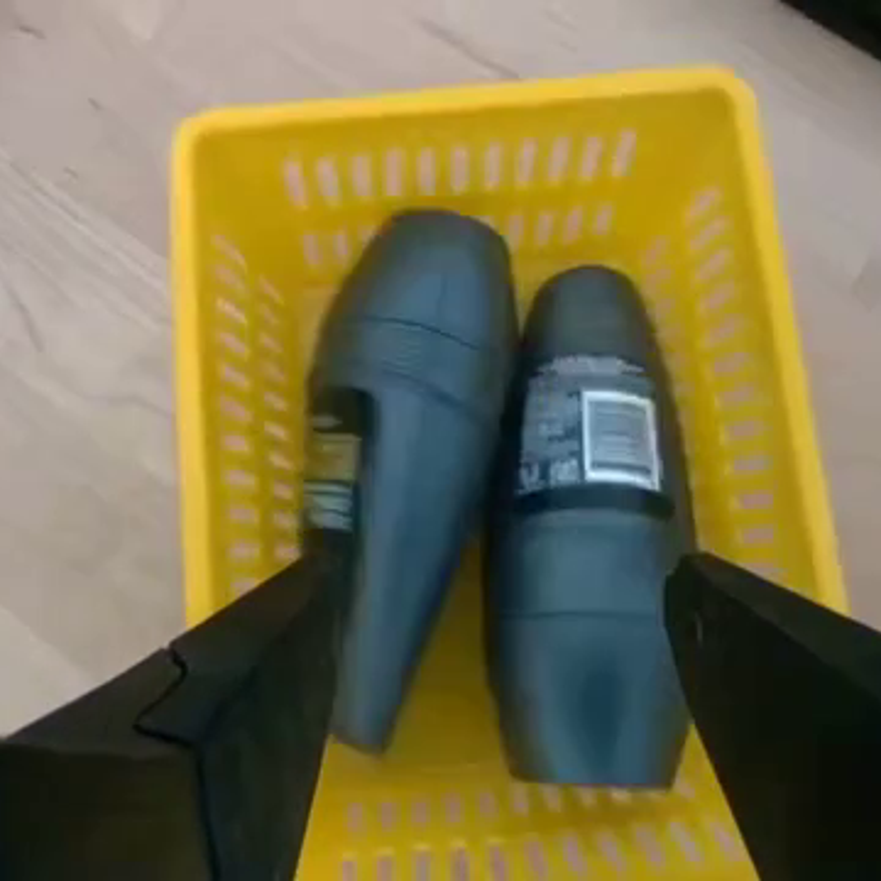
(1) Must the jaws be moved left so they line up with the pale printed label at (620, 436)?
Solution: no
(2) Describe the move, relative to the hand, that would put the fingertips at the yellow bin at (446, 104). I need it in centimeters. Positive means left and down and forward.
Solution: (0.7, -6.4, 6.9)
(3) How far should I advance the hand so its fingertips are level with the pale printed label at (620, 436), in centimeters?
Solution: 5.3
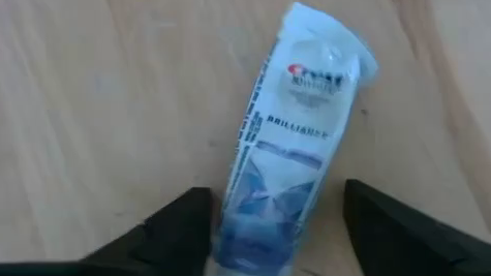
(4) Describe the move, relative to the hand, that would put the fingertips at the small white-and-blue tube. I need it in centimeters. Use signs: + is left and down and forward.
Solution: (-0.2, -2.4, -1.5)
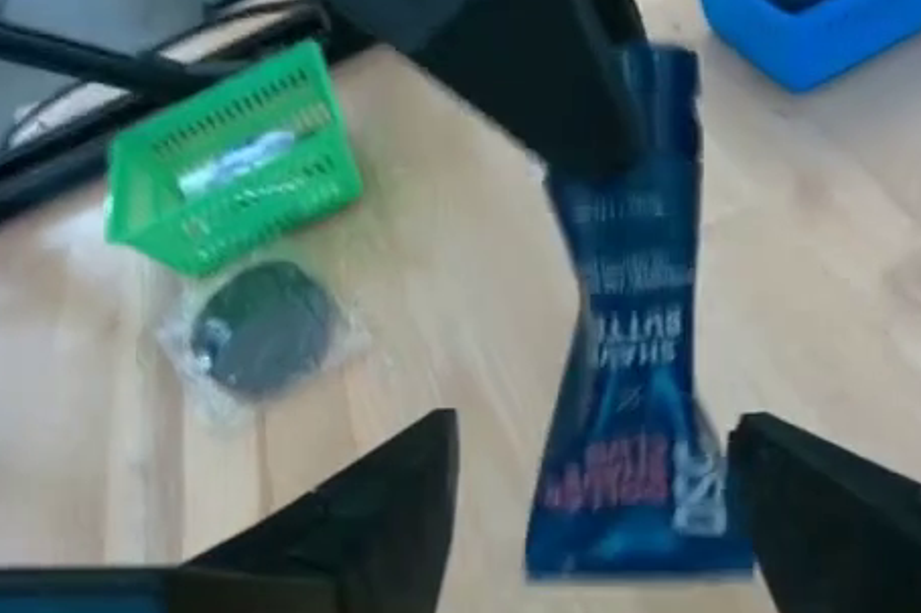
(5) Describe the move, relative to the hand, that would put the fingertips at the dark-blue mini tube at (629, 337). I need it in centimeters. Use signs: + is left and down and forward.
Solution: (-0.7, -1.4, 1.0)
